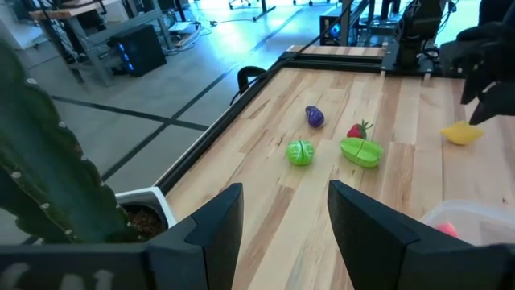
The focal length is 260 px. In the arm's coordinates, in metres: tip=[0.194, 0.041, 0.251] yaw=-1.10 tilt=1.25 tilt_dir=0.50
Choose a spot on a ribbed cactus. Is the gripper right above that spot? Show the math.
Ribbed cactus: pixel (56, 194)
Where the gripper would land: below the image
Gap right in the image ≈ -0.165 m
Gap up in the image ≈ 0.053 m
Image right, in the arm's axes = (cos(yaw), sin(yaw)) = (cos(-1.10), sin(-1.10)) = (0.454, -0.891)
Image up, in the arm's axes = (-sin(yaw), cos(yaw)) = (0.891, 0.454)
Move = gap right × image right + gap up × image up = -0.165 × (0.454, -0.891) + 0.053 × (0.891, 0.454) = (-0.028, 0.171) m
Target = tip + move = (0.194, 0.041) + (-0.028, 0.171) = (0.166, 0.212) m
Length of the move = √((-0.028)² + 0.171²) = 0.173 m
Lined up (within 0.02 m)? 0.173 ≥ 0.02, so no
